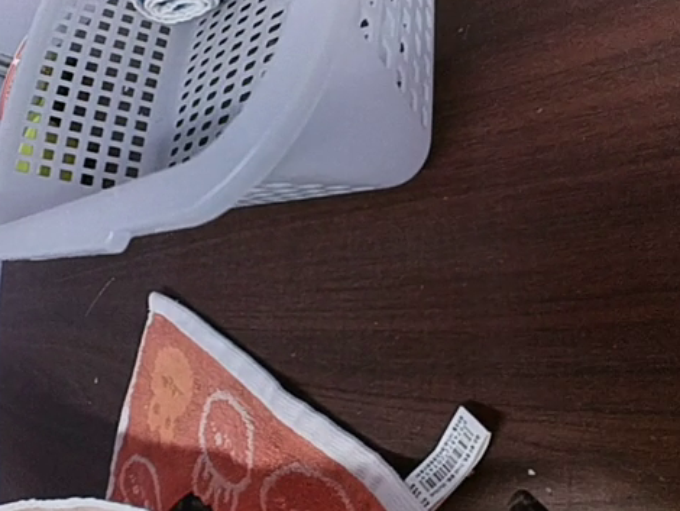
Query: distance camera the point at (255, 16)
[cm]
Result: 25.8
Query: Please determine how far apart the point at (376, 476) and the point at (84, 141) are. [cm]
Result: 24.5
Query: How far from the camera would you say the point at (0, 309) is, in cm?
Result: 54.3
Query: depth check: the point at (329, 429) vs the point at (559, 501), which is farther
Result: point at (329, 429)
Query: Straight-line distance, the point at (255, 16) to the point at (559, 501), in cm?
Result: 27.6
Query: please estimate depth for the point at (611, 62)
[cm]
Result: 13.9
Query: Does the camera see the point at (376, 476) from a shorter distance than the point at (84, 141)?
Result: Yes
